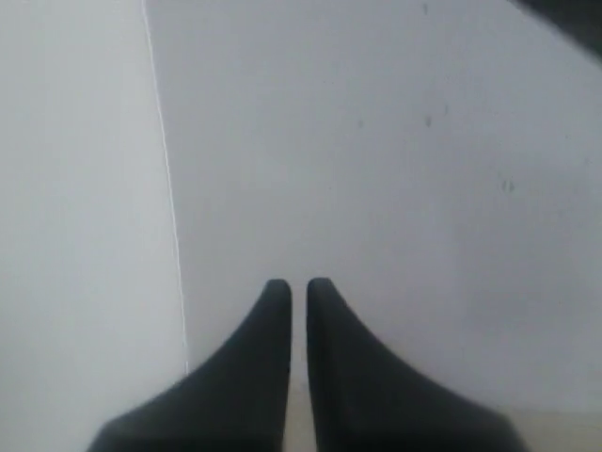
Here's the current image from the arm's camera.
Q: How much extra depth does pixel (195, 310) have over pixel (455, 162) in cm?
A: roughly 15.6 cm
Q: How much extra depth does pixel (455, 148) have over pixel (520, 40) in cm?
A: roughly 9.7 cm
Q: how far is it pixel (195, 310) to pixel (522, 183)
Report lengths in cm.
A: roughly 54.4 cm
